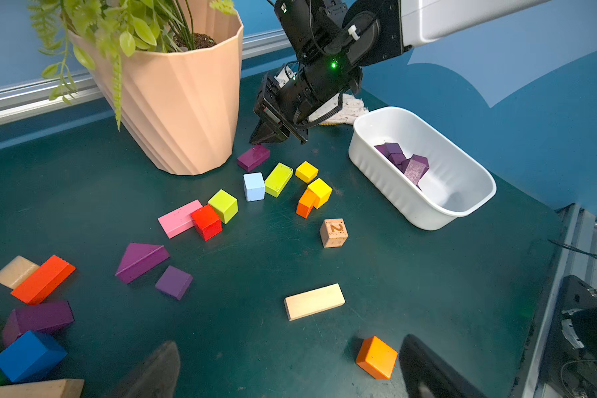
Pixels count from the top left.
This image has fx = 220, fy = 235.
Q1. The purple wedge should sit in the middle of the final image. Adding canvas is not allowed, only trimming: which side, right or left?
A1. right

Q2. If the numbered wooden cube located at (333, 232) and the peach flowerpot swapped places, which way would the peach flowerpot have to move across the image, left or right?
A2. right

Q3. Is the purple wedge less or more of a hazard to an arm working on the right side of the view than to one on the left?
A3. less

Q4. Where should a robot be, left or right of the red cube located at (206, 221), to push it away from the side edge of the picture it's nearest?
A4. left

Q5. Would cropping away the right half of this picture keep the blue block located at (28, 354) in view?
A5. yes

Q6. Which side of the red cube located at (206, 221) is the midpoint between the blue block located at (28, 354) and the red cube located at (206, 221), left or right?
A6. left

